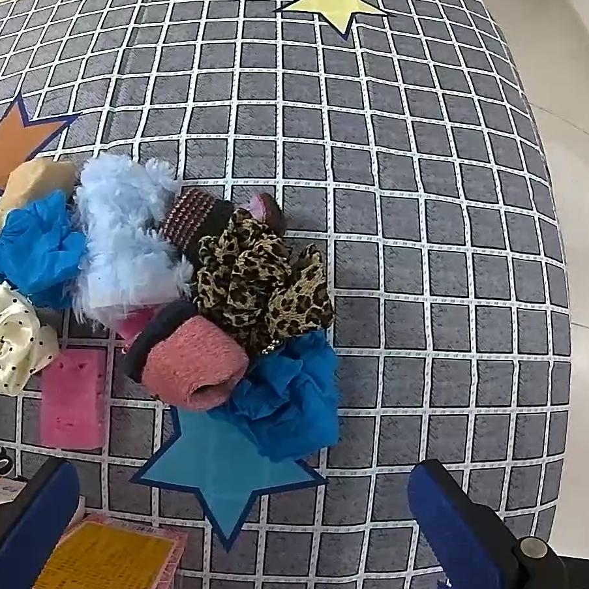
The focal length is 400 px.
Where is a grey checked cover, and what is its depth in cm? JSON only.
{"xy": [392, 139], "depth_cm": 29.1}
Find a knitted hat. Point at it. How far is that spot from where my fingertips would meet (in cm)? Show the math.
Where the fingertips would meet: pixel (246, 457), depth ≈ 12.9 cm
Knitted hat: pixel (186, 361), depth ≈ 20.8 cm
Forward = object depth - fingertip depth = 20.8 - 12.9 = 7.9 cm
Right of the fingertips ≈ -3.1 cm
Down from the fingertips ≈ -2.9 cm
Distance = √(forward² + right² + down²) = √(7.9² + (-3.1)² + (-2.9)²) = 9.0 cm
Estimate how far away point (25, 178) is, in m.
0.252
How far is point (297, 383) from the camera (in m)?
0.235
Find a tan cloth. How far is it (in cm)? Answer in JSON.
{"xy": [34, 178], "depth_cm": 24.9}
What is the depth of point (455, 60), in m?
0.296
